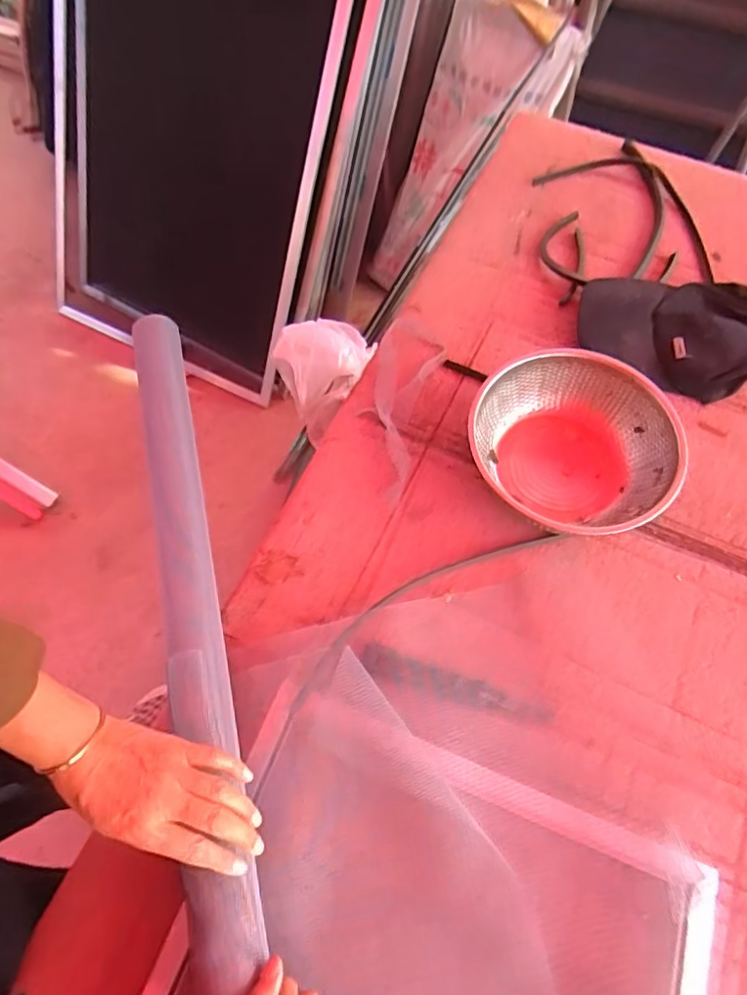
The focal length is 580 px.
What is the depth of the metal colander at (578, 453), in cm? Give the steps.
Endpoints: (468, 440), (686, 440)
True size ≈ 27.6 cm
Size in pixels = 686 − 468 = 218 px
Distance = focal length × true size / size in pixels = 580 × 27.6 / 218 = 73.4 cm
